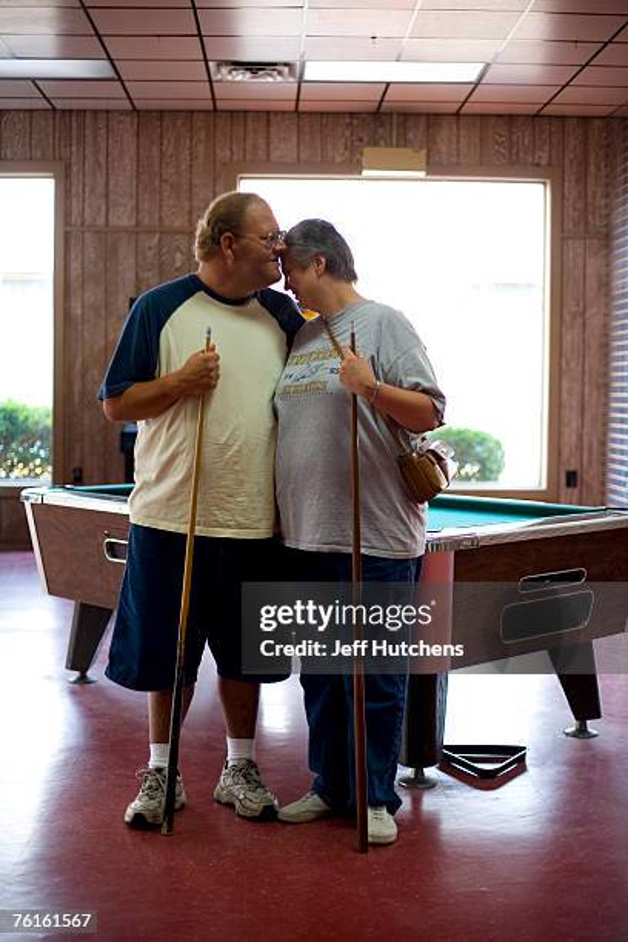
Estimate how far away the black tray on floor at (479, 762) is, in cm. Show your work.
Edge pixels: (441, 760), (526, 760)
Physical span ≈ 23.8 cm
Apparent span = 526 − 441 = 85 px
Focal length ≈ 1240 px
Distance = focal length × physical span ÷ apparent span = 1240 × 23.8 ÷ 85 = 347.2 cm
